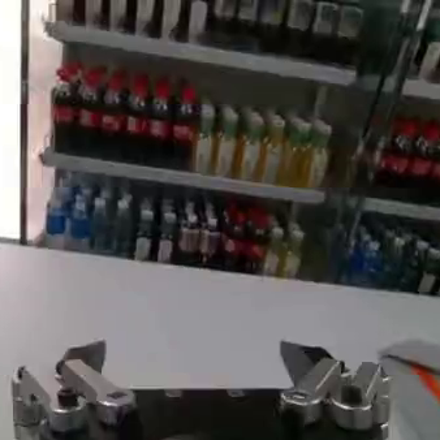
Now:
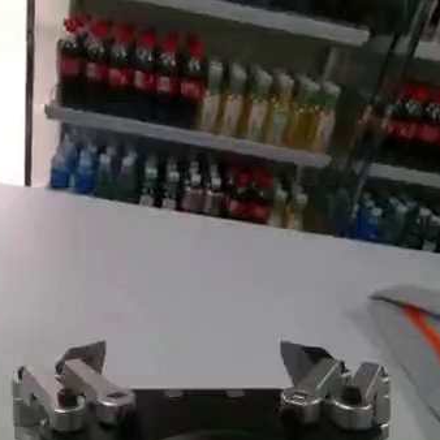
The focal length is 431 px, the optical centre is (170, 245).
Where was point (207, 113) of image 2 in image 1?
[201, 155]
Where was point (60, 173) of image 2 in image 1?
[55, 218]
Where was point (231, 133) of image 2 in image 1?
[225, 173]
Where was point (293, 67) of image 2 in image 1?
[283, 107]
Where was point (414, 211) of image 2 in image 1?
[411, 243]
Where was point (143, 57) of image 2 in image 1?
[136, 103]
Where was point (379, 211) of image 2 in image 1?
[376, 245]
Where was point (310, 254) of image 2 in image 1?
[312, 307]
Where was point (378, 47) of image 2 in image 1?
[365, 86]
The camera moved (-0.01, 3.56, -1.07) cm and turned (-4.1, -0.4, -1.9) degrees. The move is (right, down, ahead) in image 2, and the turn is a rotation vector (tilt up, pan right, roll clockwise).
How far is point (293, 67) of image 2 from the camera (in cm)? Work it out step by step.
Match in image 1: (283, 107)
Lens distortion: small
With the camera's turn undone = (283, 107) rotated by (4.1, 0.4, 1.9) degrees = (294, 76)
Shift in y = 76 - 67 = 9 px, too small to triangulate
Depth by eye: about 157.1 cm
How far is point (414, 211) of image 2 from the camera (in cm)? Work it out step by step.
Match in image 1: (411, 243)
Lens distortion: small
With the camera's turn undone = (411, 243) rotated by (4.1, 0.4, 1.9) degrees = (416, 220)
Shift in y = 220 - 211 = 9 px, too small to triangulate
Depth by eye: about 145.7 cm
